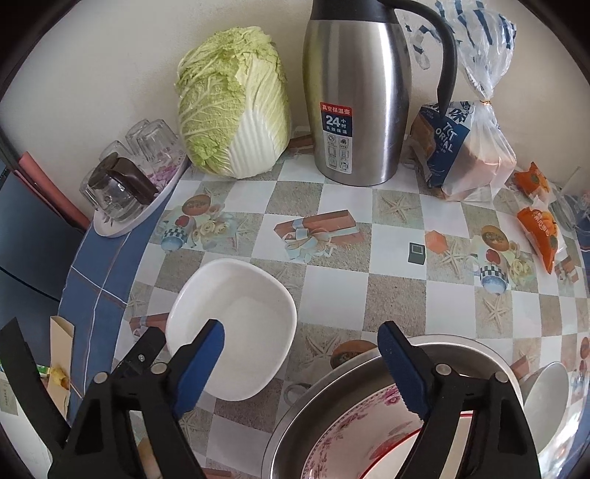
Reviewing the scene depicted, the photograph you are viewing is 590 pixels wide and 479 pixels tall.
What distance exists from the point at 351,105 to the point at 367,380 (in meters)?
0.244

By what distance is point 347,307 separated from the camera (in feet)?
0.718

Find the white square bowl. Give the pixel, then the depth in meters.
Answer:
(236, 317), 0.228 meters

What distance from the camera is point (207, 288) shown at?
0.202 m

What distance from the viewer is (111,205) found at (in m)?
0.283

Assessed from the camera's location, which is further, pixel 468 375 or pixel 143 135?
pixel 143 135

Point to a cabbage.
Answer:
[232, 102]

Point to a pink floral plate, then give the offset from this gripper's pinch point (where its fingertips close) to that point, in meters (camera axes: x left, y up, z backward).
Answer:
[354, 442], offset (-0.045, -0.114, -0.009)

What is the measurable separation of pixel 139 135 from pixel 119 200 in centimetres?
13.4

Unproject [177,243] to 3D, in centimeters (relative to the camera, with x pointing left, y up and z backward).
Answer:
(17.1, 2.4, -28.5)

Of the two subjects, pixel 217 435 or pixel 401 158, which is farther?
pixel 401 158

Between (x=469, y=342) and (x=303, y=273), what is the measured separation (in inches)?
6.91

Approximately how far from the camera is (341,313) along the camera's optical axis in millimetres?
217

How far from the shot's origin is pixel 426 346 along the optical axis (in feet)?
0.458

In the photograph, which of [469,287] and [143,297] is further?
[143,297]

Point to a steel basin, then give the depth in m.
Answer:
(354, 371), 0.141 m

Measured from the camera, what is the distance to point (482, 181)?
0.612 ft

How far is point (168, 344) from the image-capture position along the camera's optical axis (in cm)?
16.3

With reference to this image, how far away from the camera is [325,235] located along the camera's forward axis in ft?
0.839

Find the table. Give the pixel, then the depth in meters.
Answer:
(390,294), 0.217 meters

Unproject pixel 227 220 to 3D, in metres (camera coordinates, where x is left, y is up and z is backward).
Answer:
(0.095, 0.053, -0.287)

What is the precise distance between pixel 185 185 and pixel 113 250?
0.604 ft
